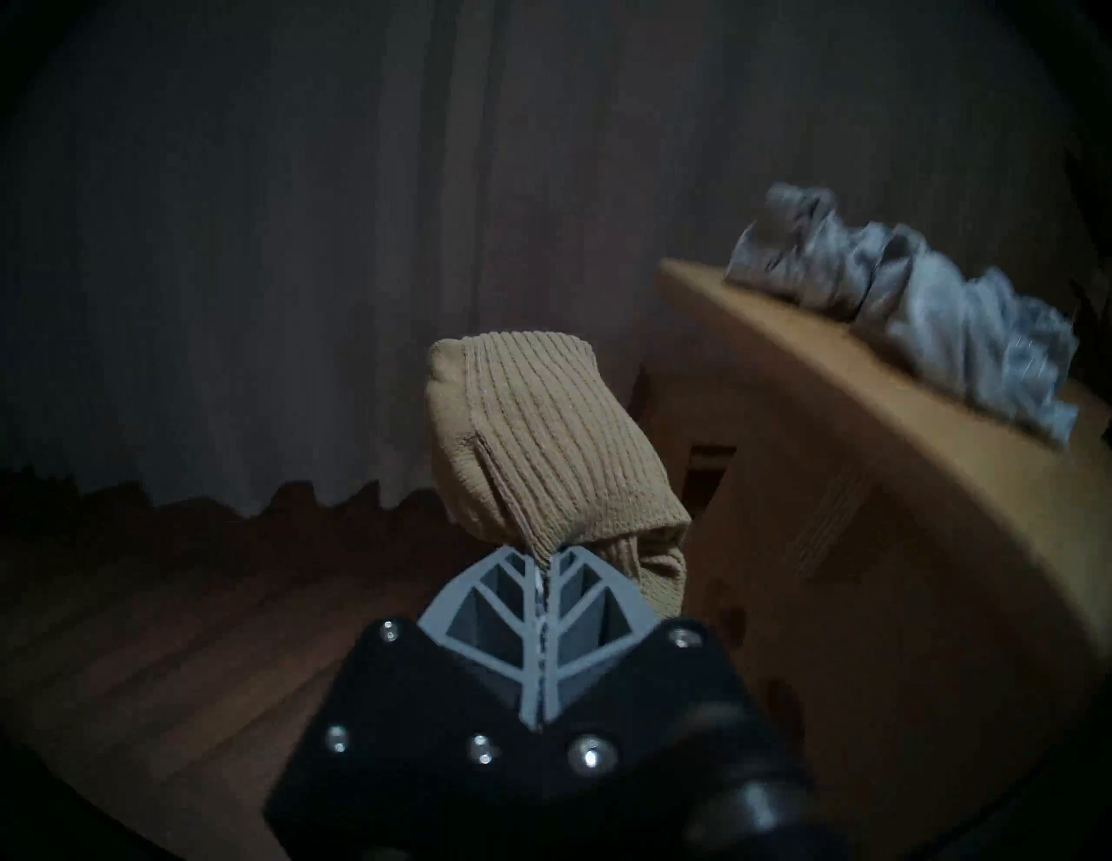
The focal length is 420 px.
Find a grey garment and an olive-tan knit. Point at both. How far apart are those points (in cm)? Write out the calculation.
Grey garment: pixel (889, 276), depth ≈ 18.3 cm
Olive-tan knit: pixel (542, 465), depth ≈ 12.9 cm
Offset across the image ≈ 19.0 cm
Depth offset = 18.3 - 12.9 = 5.4 cm
Distance = √(offset across the image² + depth offset²) = √(19.0² + 5.4²) = 19.8 cm
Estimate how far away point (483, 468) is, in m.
0.128
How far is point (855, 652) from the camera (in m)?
0.198
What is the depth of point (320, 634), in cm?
74.4
